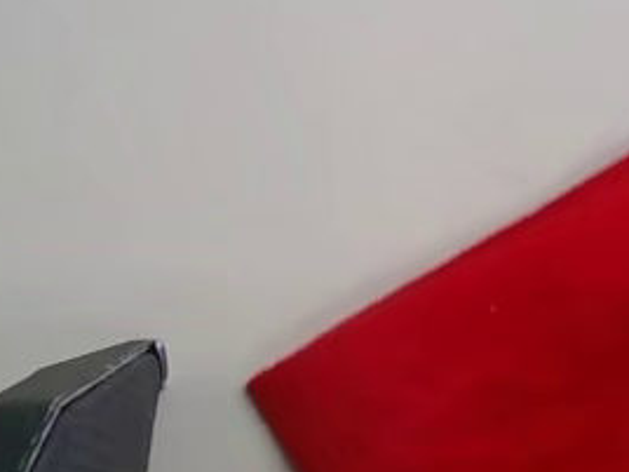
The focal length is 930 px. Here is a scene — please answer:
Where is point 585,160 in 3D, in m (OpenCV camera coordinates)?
(0.040, -0.011, 0.133)

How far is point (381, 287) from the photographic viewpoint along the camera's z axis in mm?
115

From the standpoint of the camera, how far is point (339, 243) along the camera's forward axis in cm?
11.7

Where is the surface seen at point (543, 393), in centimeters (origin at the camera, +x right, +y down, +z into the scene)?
(2.6, 1.8, 10.2)

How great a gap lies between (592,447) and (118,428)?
0.166 feet

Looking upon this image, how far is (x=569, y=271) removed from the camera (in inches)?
4.56

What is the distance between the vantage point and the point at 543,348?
0.350 feet

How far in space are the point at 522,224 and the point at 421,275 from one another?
0.018 meters

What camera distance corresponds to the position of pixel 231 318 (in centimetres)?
10.8

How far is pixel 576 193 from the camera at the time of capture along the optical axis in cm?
13.0

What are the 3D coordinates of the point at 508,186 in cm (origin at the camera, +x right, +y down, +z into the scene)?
(2.7, -0.7, 12.8)

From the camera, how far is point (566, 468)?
3.84 inches

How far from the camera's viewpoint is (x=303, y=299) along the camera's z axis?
4.39 inches

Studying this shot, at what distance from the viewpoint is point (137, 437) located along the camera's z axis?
0.087 meters
